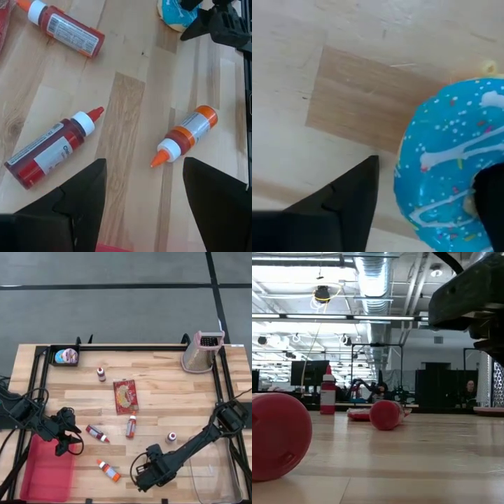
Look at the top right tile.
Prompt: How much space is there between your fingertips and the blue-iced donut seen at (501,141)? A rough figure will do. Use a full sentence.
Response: Measured at the fingertips, my distance to the blue-iced donut seen at (501,141) is 4 cm.

